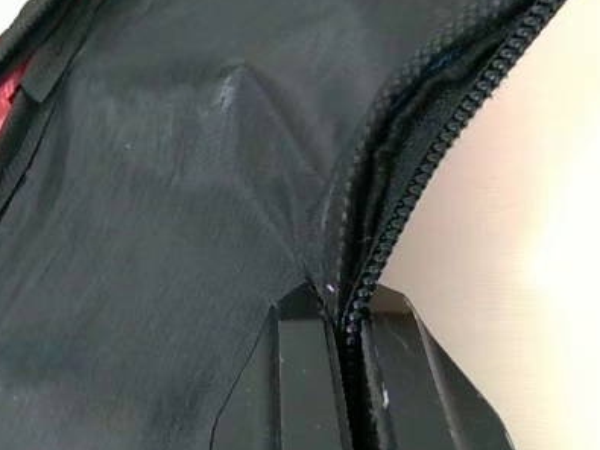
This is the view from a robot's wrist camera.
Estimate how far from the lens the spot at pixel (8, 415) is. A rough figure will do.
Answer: 0.11m
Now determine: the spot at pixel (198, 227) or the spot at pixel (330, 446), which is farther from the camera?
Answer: The spot at pixel (198, 227)
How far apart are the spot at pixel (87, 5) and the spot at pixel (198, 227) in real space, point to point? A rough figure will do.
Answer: 0.08m
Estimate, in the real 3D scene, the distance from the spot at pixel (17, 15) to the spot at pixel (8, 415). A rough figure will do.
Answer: 0.10m
